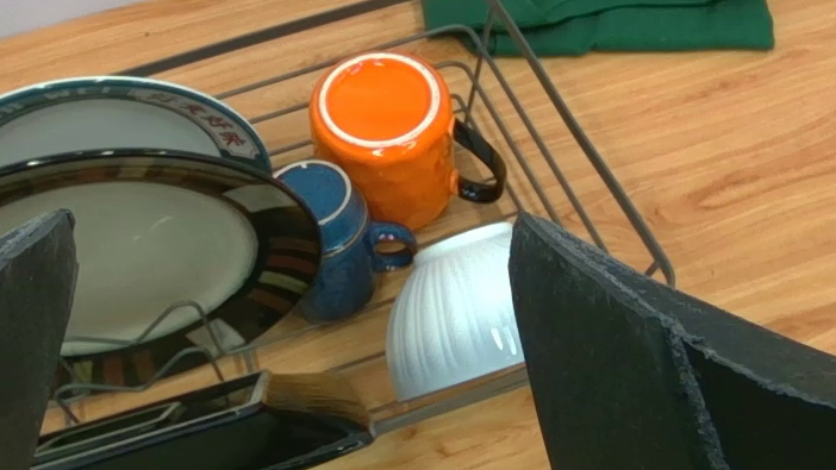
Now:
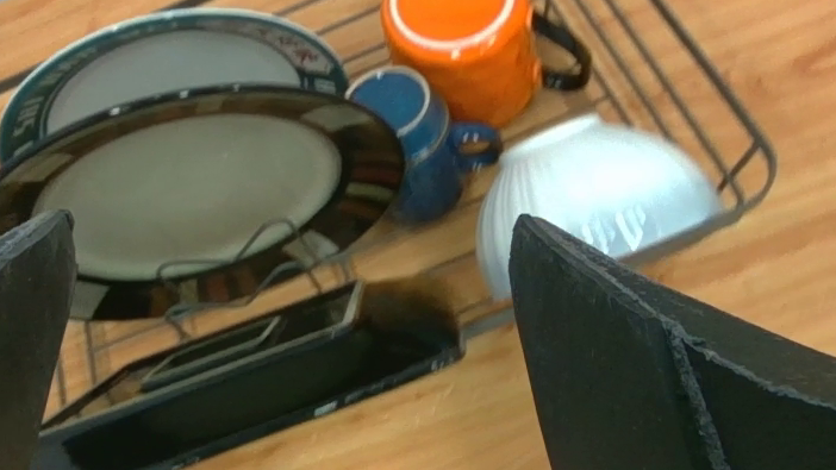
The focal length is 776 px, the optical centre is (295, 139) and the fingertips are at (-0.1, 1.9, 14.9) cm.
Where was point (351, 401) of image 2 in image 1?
out of view
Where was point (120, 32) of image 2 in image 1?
[48, 90]
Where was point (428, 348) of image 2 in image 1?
[335, 431]
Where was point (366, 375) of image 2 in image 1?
[271, 456]
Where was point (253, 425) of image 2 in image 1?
out of view
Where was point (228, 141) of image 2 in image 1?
[145, 211]
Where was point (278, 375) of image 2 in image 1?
[174, 453]
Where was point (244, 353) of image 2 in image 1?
[139, 431]
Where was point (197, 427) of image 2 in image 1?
out of view
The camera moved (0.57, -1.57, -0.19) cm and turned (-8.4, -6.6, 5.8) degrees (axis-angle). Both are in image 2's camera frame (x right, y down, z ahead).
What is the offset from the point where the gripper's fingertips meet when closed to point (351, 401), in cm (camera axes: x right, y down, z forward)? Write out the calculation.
In image 1: out of view, so can't triangulate
Depth by eye ≈ 24.9 cm
Right of the camera = (x - centre x) · depth / focal length = (351 - 295) · 24.9 / 776 = 1.8 cm
Down from the camera = (y - centre y) · depth / focal length = (401 - 139) · 24.9 / 776 = 8.4 cm
From the fingertips = (right, down, depth) - fingertips = (1.8, 8.4, 24.9) - (-0.1, 1.9, 14.9) = (1.9, 6.5, 10.0) cm
Is that point where the fingertips would close? no
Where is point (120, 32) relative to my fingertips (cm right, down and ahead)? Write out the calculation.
In image 1: (48, 90)
Lens distortion: small
Without the rotation = (48, 90) rotated by (8.4, 6.6, -5.8) degrees = (131, -2)
Parallax in y = -2 - 32 = -34 px
Pixels from centre = -2 - 139 = -141 px
Depth = (focal length · move down - pixels from centre · move ahead) / parallax = (776 · (-1.57) - (-141) · (-0.19)) / (-34) = (-1218.32 - 26.79) / (-34) = -1245.11 / (-34) = 36.6 cm
Right of the camera = (x - centre x) · depth / focal length = (120 - 295) · 36.6 / 776 = -8.3 cm
Down from the camera = (y - centre y) · depth / focal length = (32 - 139) · 36.6 / 776 = -5.0 cm
From the fingertips = (right, down, depth) - fingertips = (-8.3, -5.0, 36.6) - (-0.1, 1.9, 14.9) = (-8.2, -6.9, 21.7) cm
Is that point where the fingertips would close? no
